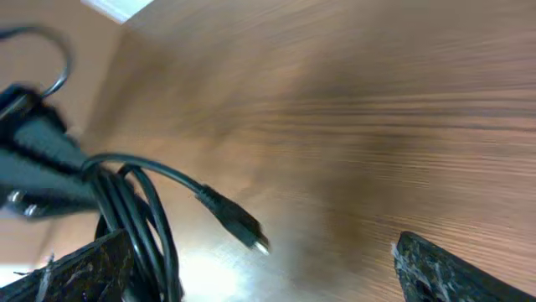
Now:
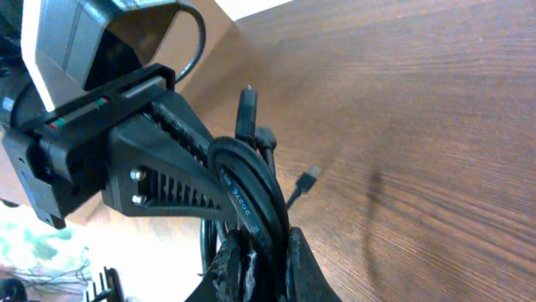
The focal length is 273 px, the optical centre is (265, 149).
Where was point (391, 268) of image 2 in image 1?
[274, 170]
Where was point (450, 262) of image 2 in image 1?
[305, 148]
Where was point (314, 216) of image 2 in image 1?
[221, 158]
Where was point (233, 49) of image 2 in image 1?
[136, 47]
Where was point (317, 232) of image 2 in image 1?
[226, 169]
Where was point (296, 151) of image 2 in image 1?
[201, 115]
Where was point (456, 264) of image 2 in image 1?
[308, 148]
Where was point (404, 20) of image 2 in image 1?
out of view
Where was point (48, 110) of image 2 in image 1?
out of view
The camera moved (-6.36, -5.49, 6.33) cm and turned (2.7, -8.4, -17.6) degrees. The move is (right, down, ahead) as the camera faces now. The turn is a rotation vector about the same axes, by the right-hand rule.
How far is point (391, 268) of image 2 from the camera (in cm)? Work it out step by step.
In image 1: (274, 170)
Lens distortion: small
Corrected for the turn = (274, 170) rotated by (-2.7, 8.4, 17.6) degrees = (305, 191)
Shift in x = 305 − 391 = -86 px
Pixels from centre = 305 − 265 = 40 px
Depth = (focal length × move right − pixels from centre × move ahead) ÷ shift = (273 × (-6.36) − 40 × 6.33) ÷ (-86) = (-1736.28 − 253.2) ÷ (-86) = -1989.48 ÷ (-86) = 23.1 cm
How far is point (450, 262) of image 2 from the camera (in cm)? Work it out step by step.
In image 1: (305, 148)
Lens distortion: small
Corrected for the turn = (305, 148) rotated by (-2.7, 8.4, 17.6) degrees = (343, 180)
Shift in x = 343 − 450 = -107 px
Pixels from centre = 343 − 265 = 78 px
Depth = (focal length × move right − pixels from centre × move ahead) ÷ shift = (273 × (-6.36) − 78 × 6.33) ÷ (-107) = (-1736.28 − 493.74) ÷ (-107) = -2230.02 ÷ (-107) = 20.8 cm
